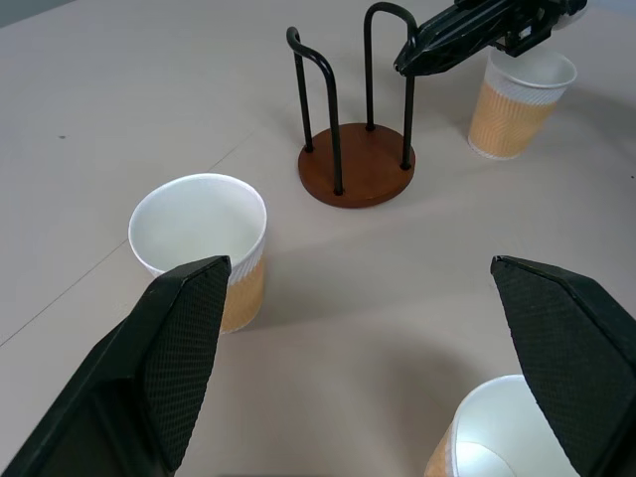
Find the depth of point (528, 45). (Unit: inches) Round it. Seen from the camera, point (528, 45) lies at a depth of 11 in.
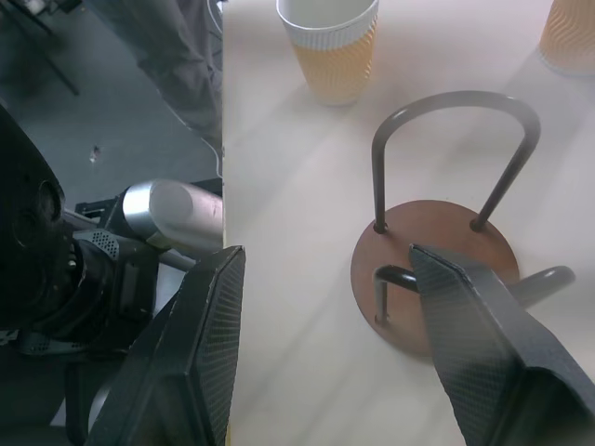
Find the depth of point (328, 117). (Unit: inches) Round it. Seen from the camera, point (328, 117) lies at a depth of 12 in.
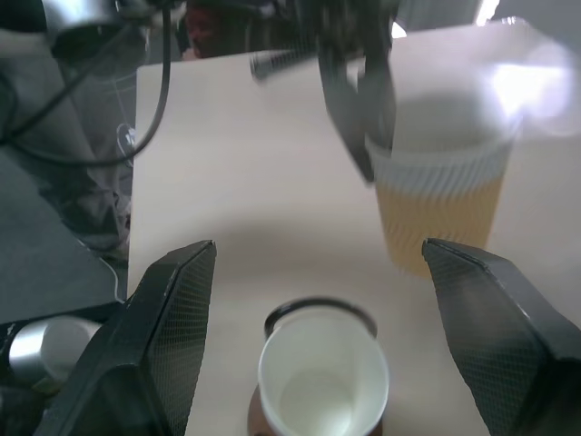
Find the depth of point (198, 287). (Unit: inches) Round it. Seen from the camera, point (198, 287) lies at a depth of 3 in.
